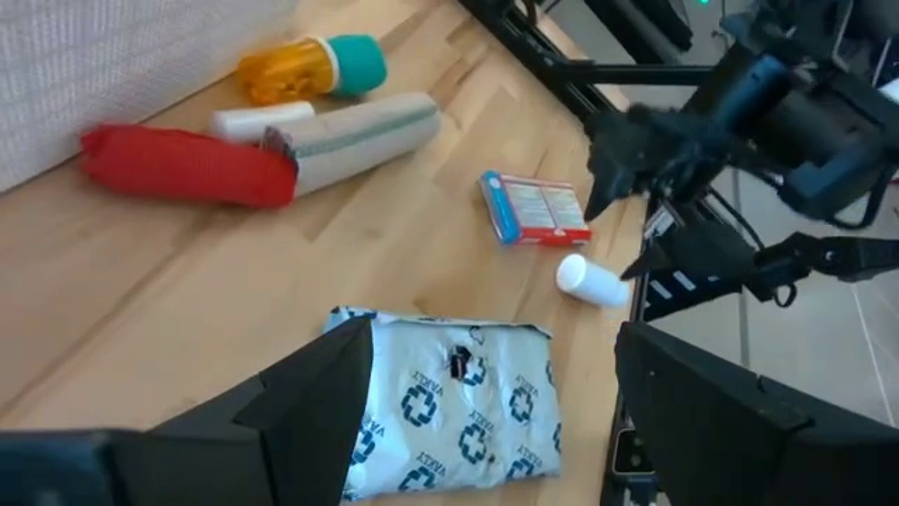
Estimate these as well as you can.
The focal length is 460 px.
gripper-frame up/down to the pouch seen at <450, 408> - 15 cm down
L/R of the pouch seen at <450, 408> w.r.t. gripper - Left
forward gap from the gripper tips along the tool axis to the pouch seen at <450, 408> - 16 cm
